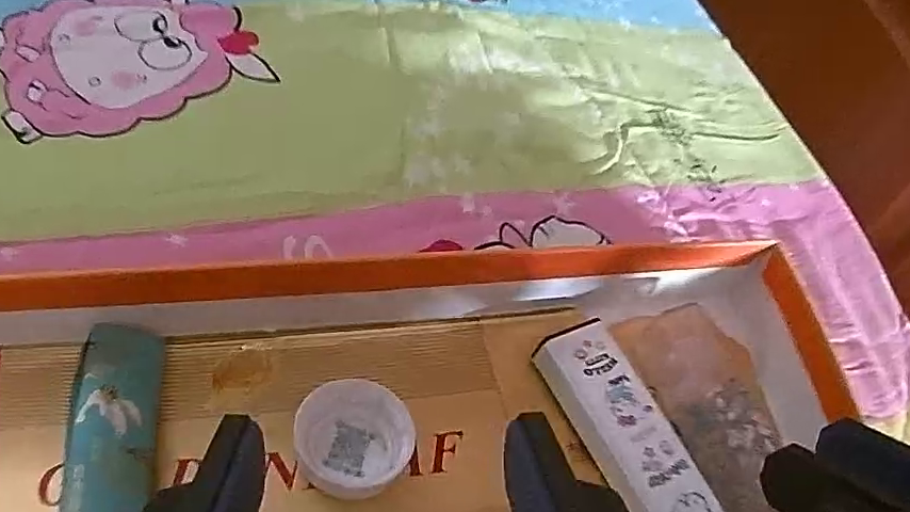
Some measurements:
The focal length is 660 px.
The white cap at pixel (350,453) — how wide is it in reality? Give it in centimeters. My estimate is 3.1 centimeters.
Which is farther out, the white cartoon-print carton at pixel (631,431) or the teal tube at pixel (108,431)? The white cartoon-print carton, I'd say.
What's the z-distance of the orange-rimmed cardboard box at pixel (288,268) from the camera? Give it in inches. It's about 6.5 inches away.
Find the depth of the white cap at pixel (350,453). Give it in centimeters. Somewhere near 16.1 centimeters.
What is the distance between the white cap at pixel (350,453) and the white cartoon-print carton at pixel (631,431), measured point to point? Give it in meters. Roughly 0.080 meters.
